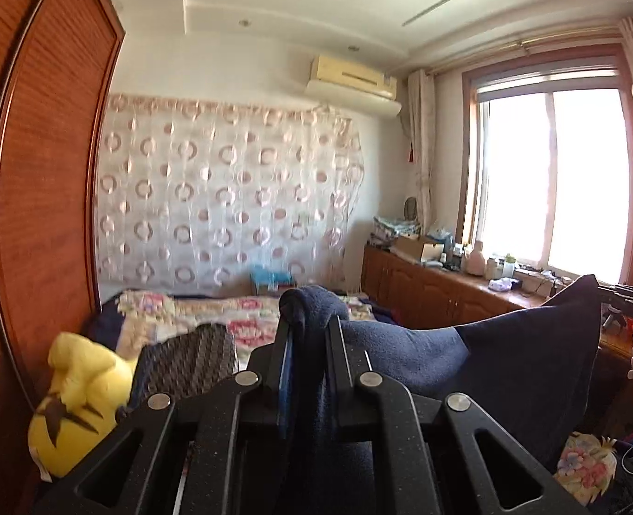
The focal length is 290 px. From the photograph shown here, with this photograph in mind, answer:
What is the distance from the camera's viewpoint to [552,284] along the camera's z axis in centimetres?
126.9

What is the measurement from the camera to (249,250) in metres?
2.211

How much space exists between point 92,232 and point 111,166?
3.263ft

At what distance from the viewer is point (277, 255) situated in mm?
2304

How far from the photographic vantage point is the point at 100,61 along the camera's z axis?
0.723 meters

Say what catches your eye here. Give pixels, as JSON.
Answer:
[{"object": "dark navy knitted garment", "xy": [502, 369]}, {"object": "yellow plush toy", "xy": [79, 401]}]

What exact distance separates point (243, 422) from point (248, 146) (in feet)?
7.248

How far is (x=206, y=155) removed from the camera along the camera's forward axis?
1.926 metres

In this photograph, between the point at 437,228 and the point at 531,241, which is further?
the point at 437,228

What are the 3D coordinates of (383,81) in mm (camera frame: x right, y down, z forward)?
(602, -1557, 2152)

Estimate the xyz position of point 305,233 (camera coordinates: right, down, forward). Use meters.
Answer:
(-0.087, -0.193, 2.341)

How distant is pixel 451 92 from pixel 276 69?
1.488m

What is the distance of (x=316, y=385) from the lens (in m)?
0.104

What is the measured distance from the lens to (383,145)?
2.444 m

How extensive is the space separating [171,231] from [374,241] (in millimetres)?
1690

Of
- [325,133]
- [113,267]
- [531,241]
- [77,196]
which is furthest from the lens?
[325,133]

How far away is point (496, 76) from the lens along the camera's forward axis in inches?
60.65

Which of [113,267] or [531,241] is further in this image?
[113,267]
